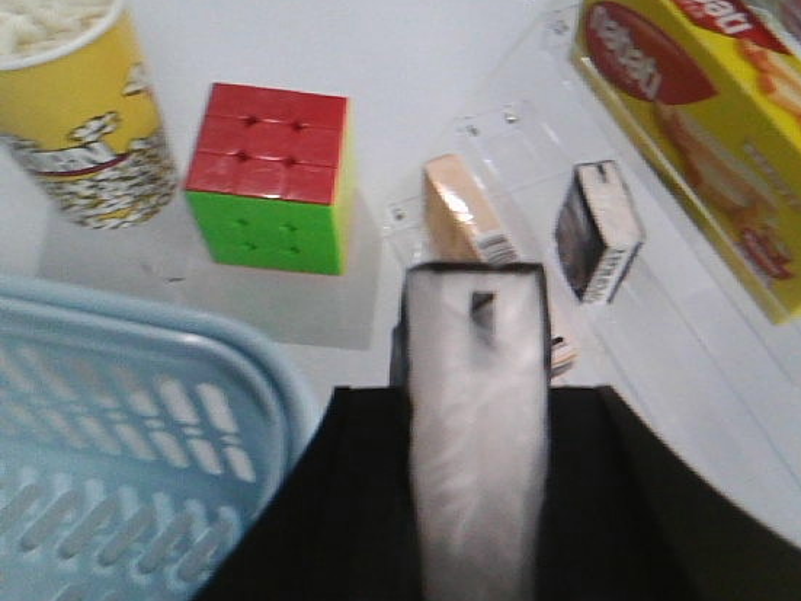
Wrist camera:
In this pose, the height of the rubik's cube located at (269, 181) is 0.092 m.
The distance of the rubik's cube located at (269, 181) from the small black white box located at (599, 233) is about 0.197 m.
